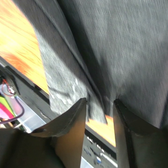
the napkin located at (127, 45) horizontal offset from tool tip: Right 0.8 in.
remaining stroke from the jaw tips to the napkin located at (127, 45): 0.4 in.
